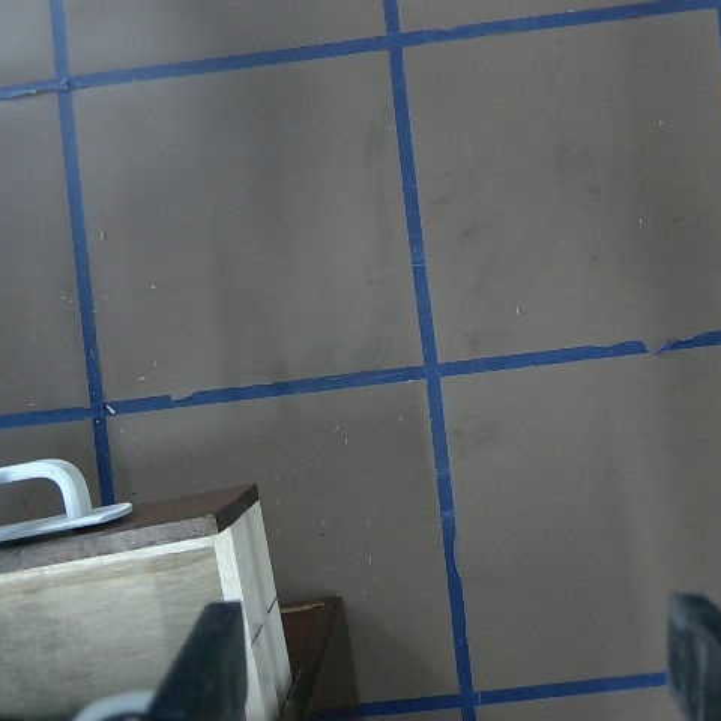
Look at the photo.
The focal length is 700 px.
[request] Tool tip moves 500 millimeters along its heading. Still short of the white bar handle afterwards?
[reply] No.
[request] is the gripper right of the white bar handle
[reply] Yes.
